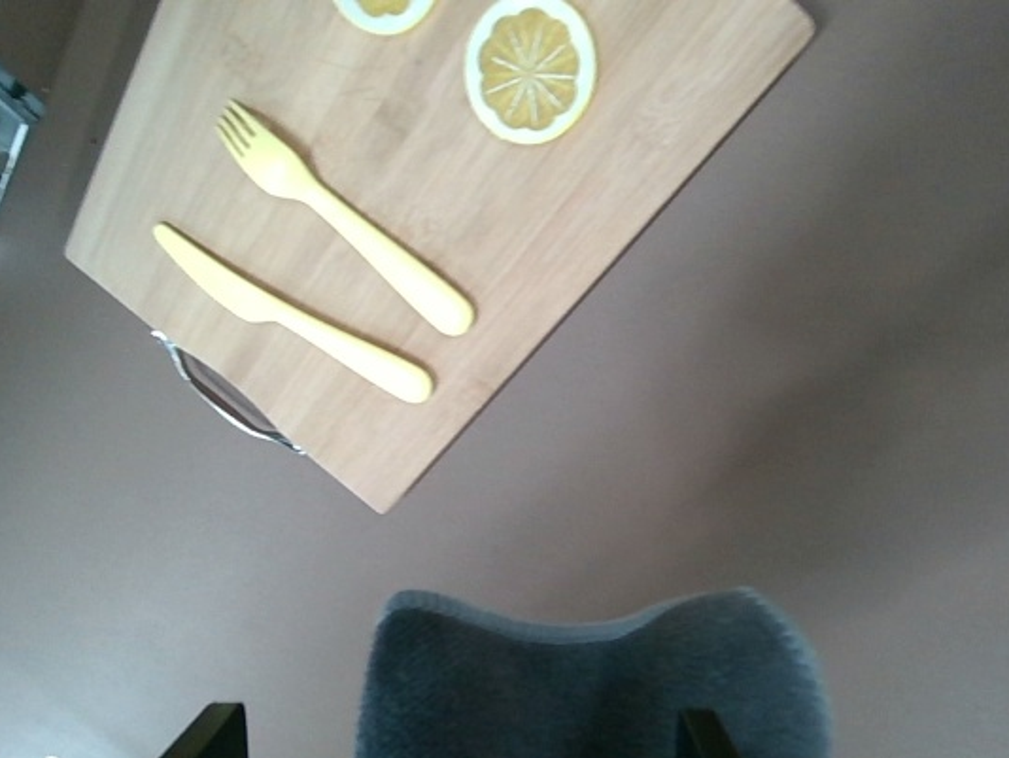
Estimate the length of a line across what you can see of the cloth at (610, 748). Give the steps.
True size: about 12.0 cm
Edges: (356, 748), (828, 748)
Apparent size = 828 - 356 = 472 px
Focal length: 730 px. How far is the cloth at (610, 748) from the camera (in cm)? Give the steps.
Distance from the camera = focal length * true size / apparent size = 730 * 12.0 / 472 = 18.6 cm
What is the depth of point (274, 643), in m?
0.540
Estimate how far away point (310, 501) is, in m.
0.473
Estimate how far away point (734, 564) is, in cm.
41.7
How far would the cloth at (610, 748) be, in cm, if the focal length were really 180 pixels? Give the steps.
Distance from the camera = focal length * true size / apparent size = 180 * 12.0 / 472 = 4.6 cm
